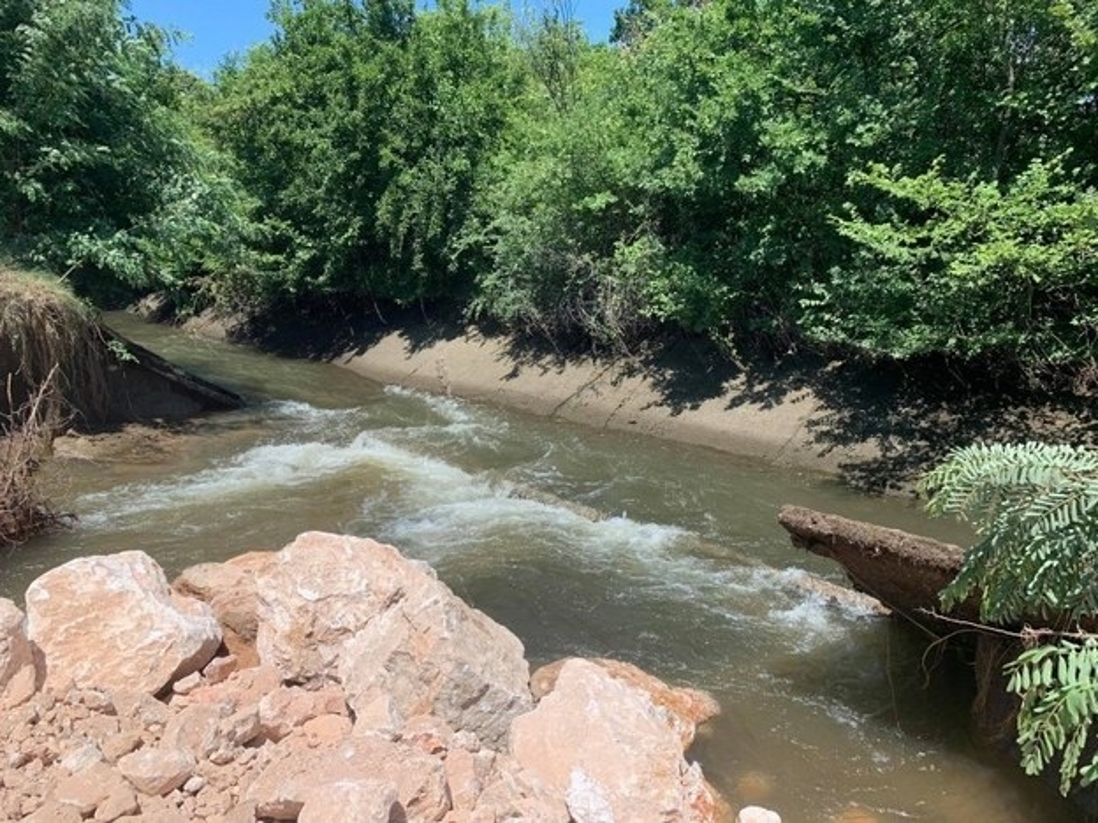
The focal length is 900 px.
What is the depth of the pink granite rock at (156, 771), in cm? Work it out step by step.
Edges: (117, 767), (195, 767)
Actual span ≈ 32.5 cm
Apparent span = 195 − 117 = 78 px
Depth = focal length × actual span ÷ apparent span = 900 × 32.5 ÷ 78 = 375.0 cm
